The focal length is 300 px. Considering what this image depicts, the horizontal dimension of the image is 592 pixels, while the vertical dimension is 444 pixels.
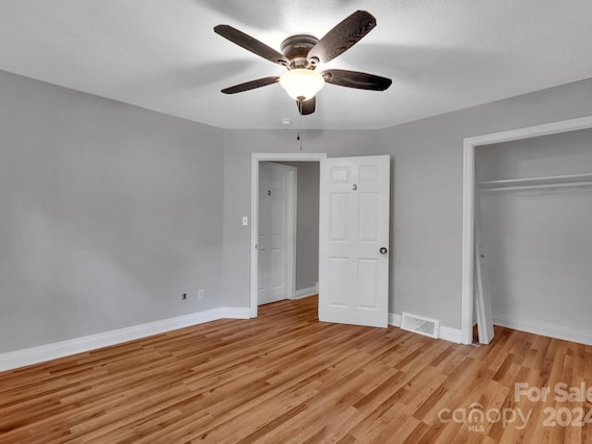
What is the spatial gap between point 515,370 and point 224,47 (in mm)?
3532

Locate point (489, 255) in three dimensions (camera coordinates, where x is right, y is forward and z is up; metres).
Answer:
(2.51, 3.96, -0.44)

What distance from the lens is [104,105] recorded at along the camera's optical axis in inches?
117

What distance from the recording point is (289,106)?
3130mm

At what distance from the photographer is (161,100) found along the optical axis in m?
3.04

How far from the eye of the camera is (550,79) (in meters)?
2.58

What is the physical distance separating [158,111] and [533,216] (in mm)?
4556

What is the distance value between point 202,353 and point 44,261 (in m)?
1.65

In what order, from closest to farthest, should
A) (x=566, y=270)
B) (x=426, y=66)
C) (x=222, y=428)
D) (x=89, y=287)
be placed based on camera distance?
(x=222, y=428) → (x=426, y=66) → (x=89, y=287) → (x=566, y=270)

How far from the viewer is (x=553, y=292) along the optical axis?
138 inches

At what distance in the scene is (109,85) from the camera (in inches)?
106

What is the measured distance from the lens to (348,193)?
12.4 feet

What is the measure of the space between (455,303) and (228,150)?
328 centimetres

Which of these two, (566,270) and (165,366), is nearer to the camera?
(165,366)

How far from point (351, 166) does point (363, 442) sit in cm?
283

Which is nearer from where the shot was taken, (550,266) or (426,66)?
(426,66)

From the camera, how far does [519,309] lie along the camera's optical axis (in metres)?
3.72

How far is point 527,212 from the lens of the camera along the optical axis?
3.69 metres

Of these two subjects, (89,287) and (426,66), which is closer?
(426,66)

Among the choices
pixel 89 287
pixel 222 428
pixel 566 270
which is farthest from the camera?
pixel 566 270

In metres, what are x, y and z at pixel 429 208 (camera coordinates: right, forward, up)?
(1.55, 3.51, 0.15)

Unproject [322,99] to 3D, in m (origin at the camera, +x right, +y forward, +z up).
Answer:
(0.26, 2.93, 1.20)

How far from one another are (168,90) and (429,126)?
2.84 m
